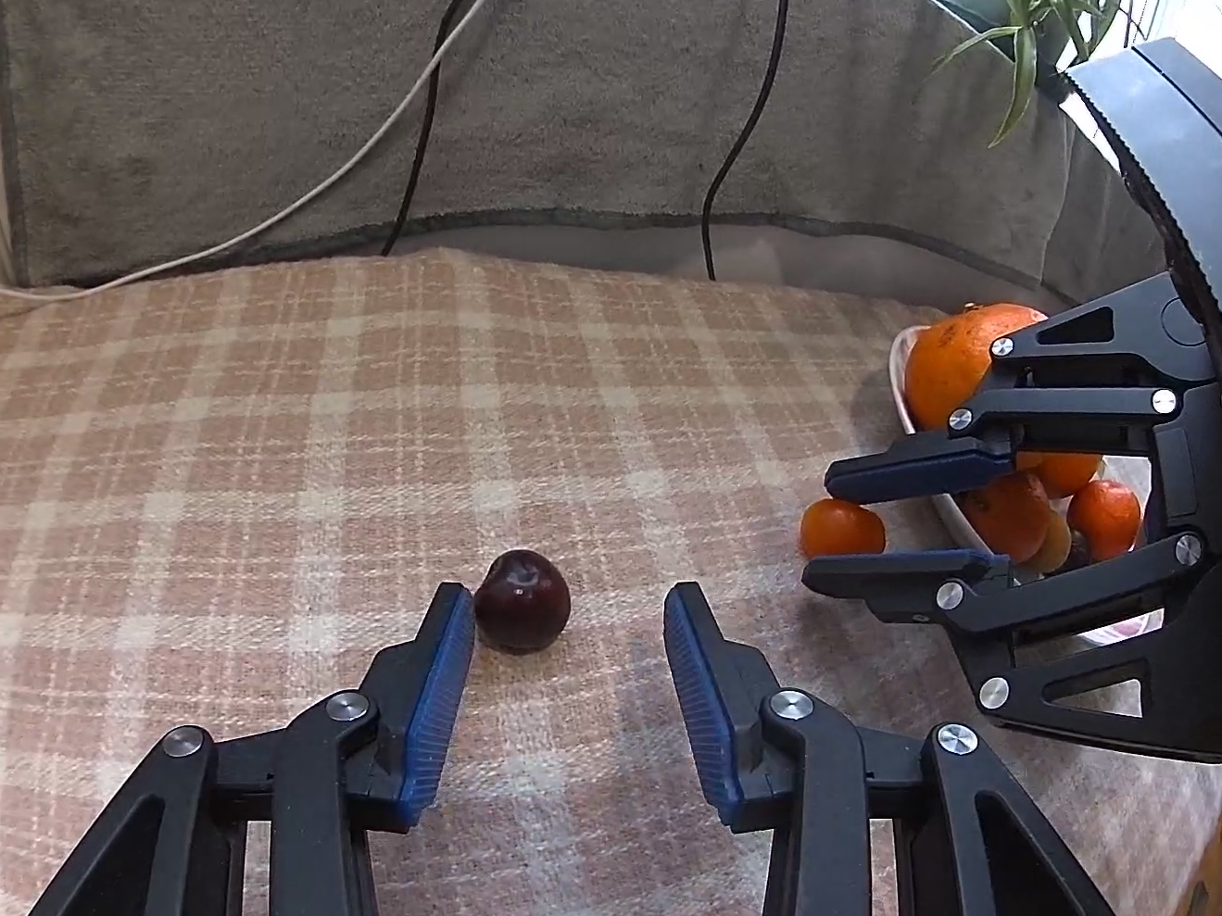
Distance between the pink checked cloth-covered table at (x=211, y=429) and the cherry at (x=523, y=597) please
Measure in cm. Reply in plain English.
That's roughly 11.1 cm.
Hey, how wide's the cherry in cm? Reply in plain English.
I'd estimate 2.2 cm.
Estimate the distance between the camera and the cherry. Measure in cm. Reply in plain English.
Close to 12.6 cm.
